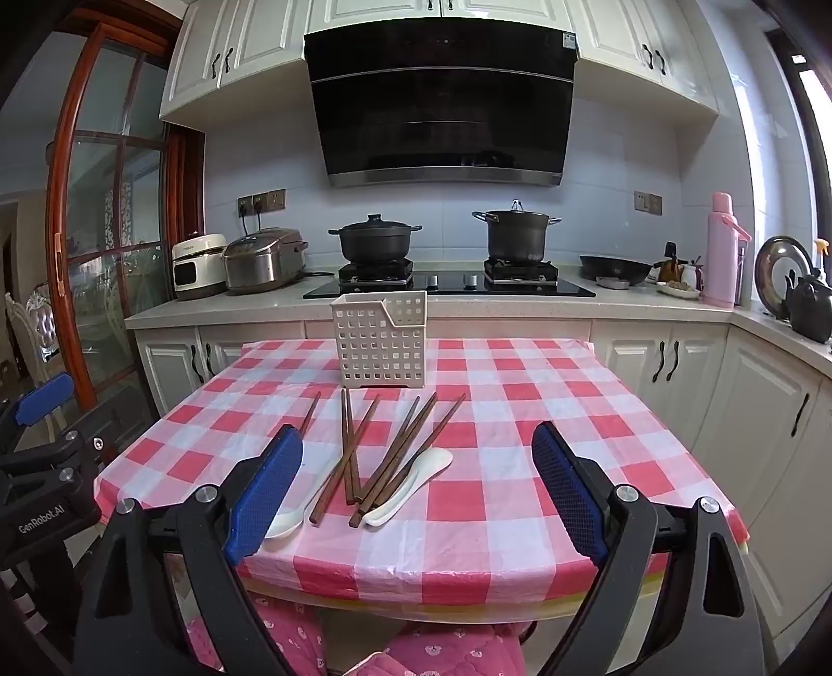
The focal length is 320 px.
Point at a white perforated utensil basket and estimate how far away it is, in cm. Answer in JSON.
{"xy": [379, 329], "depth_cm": 49.4}
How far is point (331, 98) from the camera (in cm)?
83.8
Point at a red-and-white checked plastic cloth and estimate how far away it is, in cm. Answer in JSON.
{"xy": [481, 536], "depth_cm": 24.5}
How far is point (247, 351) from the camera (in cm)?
76.8
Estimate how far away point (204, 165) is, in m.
1.160
